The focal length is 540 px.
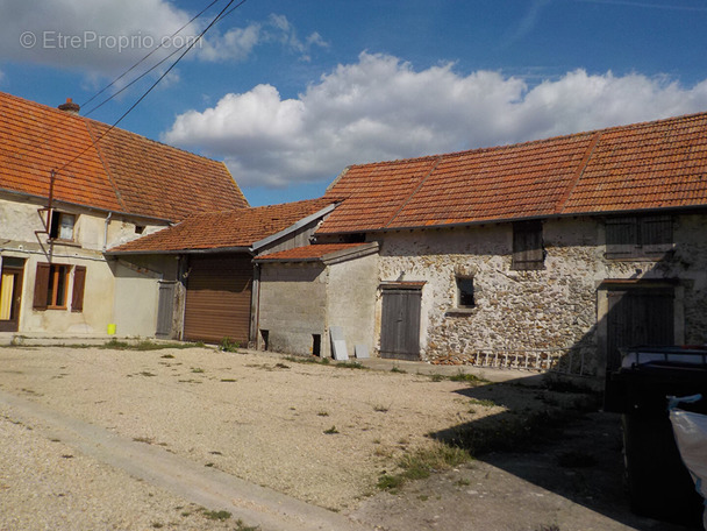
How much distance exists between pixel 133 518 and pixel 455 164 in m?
16.0

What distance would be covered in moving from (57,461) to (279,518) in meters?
2.30

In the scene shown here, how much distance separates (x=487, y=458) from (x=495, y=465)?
259mm

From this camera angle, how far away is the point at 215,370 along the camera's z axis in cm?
1152

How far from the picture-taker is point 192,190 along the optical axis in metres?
24.2

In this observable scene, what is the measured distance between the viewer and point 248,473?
499cm

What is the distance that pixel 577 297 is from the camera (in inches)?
523

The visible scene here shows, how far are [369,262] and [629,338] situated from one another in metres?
7.38

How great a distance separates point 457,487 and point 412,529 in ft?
3.29

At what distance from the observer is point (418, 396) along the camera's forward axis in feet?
30.7

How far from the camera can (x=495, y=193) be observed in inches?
608

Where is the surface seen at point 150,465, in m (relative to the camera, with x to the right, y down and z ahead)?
(-1.91, 1.87, 5.06)

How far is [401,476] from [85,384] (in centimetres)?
631

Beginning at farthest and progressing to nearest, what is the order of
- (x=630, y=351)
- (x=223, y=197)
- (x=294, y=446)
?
(x=223, y=197) > (x=294, y=446) > (x=630, y=351)

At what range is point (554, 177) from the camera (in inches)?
587

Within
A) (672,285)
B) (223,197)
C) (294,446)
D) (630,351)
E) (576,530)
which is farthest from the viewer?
(223,197)

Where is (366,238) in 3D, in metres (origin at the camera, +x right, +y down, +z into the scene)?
(0.42, -0.87, 17.09)

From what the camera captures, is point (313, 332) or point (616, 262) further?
point (313, 332)

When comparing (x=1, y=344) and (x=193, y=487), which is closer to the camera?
(x=193, y=487)

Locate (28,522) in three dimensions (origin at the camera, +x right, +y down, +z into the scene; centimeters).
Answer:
(-220, 174, 365)

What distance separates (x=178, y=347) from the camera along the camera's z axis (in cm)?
1562

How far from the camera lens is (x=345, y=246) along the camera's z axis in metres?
16.3

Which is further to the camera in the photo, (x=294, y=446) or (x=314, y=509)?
(x=294, y=446)
